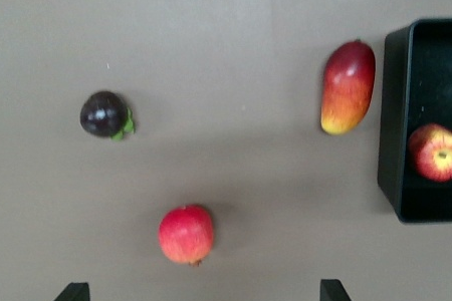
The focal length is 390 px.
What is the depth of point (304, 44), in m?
0.52
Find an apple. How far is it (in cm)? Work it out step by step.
Position in the image: (437, 148)
Edge pixels: (424, 176), (447, 130)
Size in the image = √((447 - 424)² + (176 - 130)²) = 51 px
Actual size ≈ 6.5 cm
Depth = focal length · actual size / size in the image = 390 · 6.5 / 51 = 49.7 cm
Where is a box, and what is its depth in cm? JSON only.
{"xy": [444, 65], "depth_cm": 52.7}
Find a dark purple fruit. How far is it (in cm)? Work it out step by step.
Position in the image: (104, 110)
Edge pixels: (94, 135), (114, 93)
Size in the image = √((114 - 94)² + (135 - 93)²) = 47 px
Actual size ≈ 5.9 cm
Depth = focal length · actual size / size in the image = 390 · 5.9 / 47 = 49.0 cm
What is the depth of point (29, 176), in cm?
56.9
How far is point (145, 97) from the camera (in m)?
0.54
